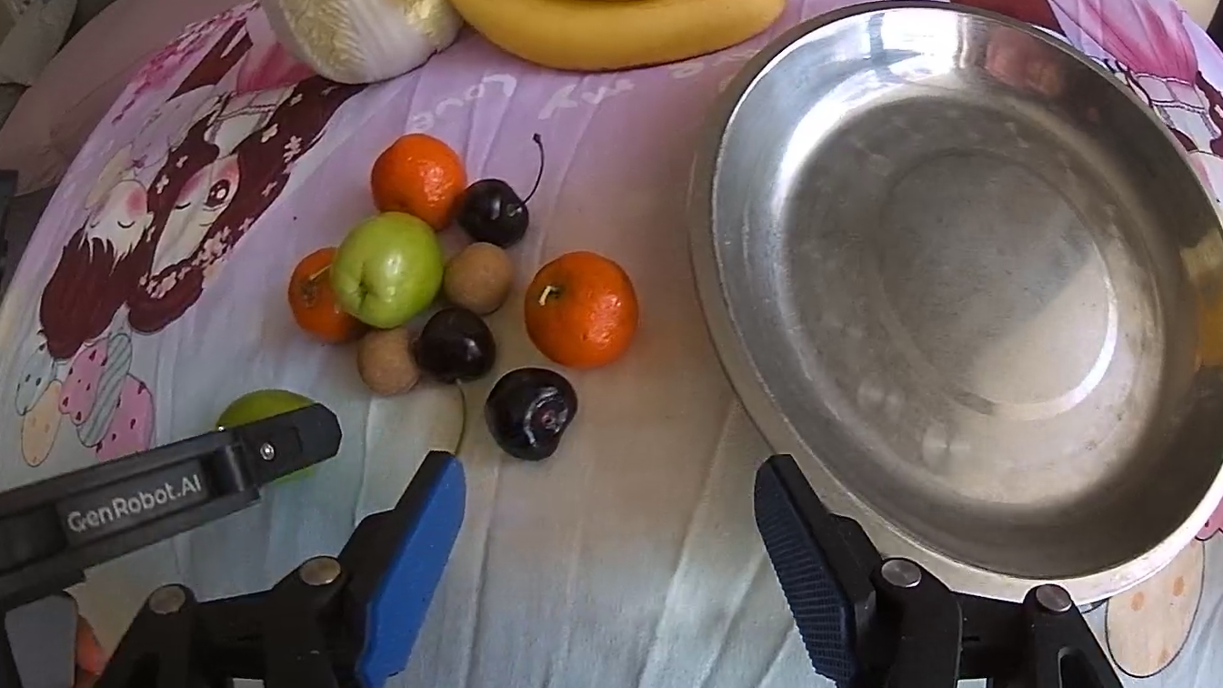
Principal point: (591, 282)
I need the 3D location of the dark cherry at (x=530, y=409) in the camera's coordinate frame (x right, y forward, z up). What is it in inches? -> (-0.8, 6.2, -1.1)
